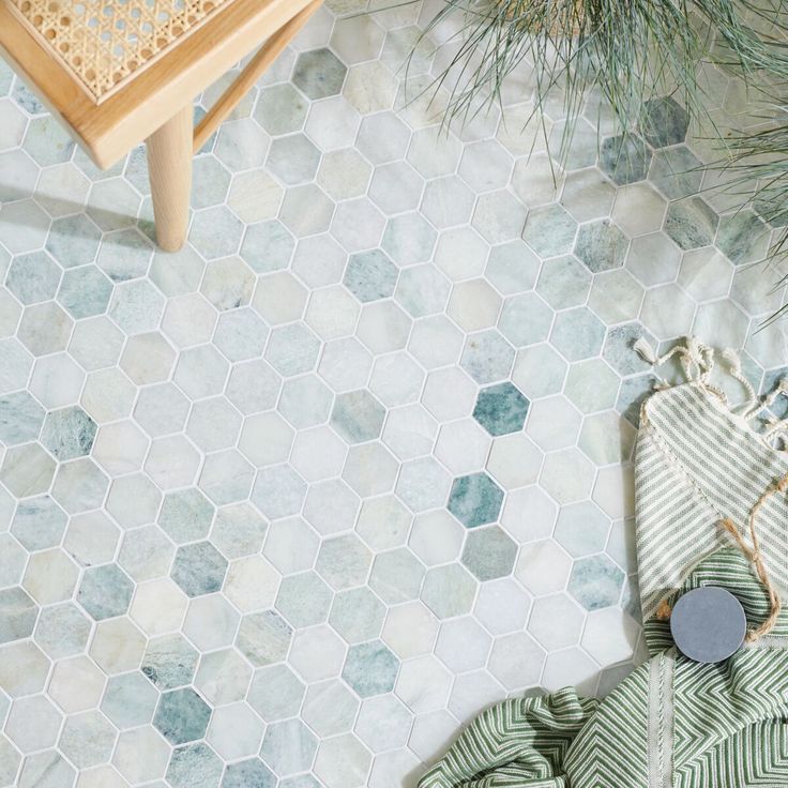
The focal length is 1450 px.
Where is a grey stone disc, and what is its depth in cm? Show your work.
Position in the image: (708, 624)
Edge pixels: (687, 592), (729, 655)
Span in pixels = √((729 − 687)² + (655 − 592)²) = 76 px
Actual span ≈ 7.5 cm
Distance = focal length × actual span / span in pixels = 1450 × 7.5 / 76 = 143.1 cm
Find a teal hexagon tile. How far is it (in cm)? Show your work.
Position in the image: (181, 716)
Edge pixels: (167, 740), (196, 693)
Span in pixels = √((196 − 167)² + (740 − 693)²) = 55 px
Actual span ≈ 5.5 cm
Distance = focal length × actual span / span in pixels = 1450 × 5.5 / 55 = 145.0 cm
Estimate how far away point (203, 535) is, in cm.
146.1
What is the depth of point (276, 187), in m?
1.503
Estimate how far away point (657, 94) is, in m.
1.530
